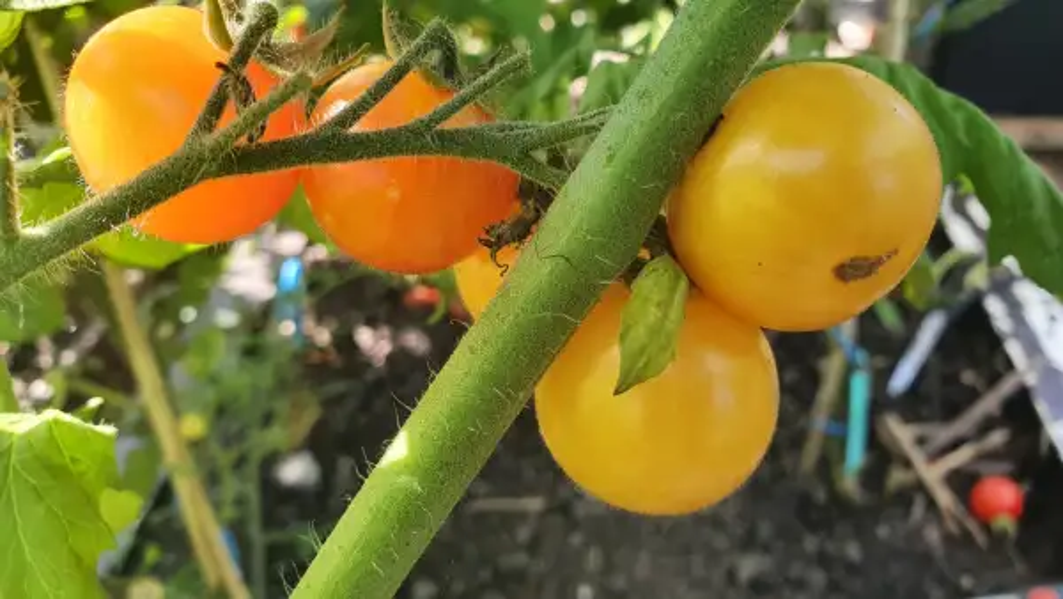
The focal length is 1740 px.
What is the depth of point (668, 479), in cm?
20.9
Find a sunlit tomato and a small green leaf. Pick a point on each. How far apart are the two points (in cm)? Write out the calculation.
Sunlit tomato: at (806, 197), depth ≈ 19.1 cm
Small green leaf: at (651, 323), depth ≈ 18.5 cm
Offset across the image ≈ 2.2 cm
Depth offset = 19.1 − 18.5 = 0.6 cm
Distance = √(offset across the image² + depth offset²) = √(2.2² + 0.6²) = 2.3 cm
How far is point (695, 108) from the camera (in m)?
0.18
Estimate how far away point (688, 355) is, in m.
0.20
